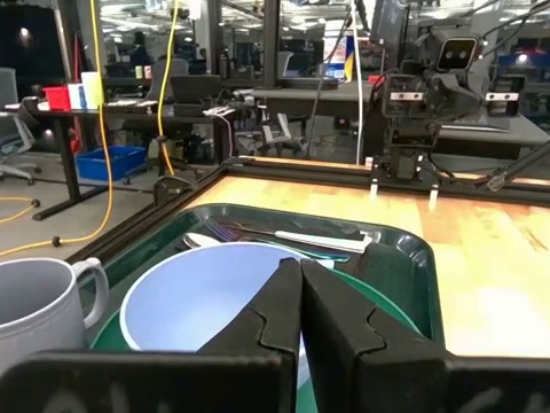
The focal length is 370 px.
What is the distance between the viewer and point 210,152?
3477mm

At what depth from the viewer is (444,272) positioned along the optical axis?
18.18 inches

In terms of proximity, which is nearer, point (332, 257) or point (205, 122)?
point (332, 257)

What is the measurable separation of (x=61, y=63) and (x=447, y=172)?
3.848m

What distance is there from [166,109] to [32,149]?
2354 millimetres

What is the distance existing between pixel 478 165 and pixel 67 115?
6.777ft

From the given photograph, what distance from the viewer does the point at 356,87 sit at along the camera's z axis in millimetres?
1132

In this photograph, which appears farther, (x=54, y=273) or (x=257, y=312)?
(x=54, y=273)

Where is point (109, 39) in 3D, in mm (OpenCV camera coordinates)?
(-1614, -1621, 3515)

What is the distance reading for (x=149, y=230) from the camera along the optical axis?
20.99 inches

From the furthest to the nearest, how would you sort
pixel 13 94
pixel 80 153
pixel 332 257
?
pixel 80 153 > pixel 13 94 > pixel 332 257

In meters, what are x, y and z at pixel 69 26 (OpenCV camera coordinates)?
(-1.882, -1.639, 3.277)

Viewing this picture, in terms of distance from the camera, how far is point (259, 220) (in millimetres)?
572

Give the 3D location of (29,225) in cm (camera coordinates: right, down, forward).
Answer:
(-152.6, 11.7, 220.7)

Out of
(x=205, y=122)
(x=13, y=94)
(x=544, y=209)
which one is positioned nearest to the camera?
(x=544, y=209)

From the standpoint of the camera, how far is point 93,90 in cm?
201.4

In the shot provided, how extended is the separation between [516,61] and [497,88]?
352.5 centimetres

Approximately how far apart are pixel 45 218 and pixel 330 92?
210.3 centimetres

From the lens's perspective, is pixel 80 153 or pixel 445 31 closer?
pixel 445 31

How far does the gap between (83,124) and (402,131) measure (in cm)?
314.6

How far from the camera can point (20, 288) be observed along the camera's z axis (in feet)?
0.867

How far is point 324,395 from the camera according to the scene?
79 mm

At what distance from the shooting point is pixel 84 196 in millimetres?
2623
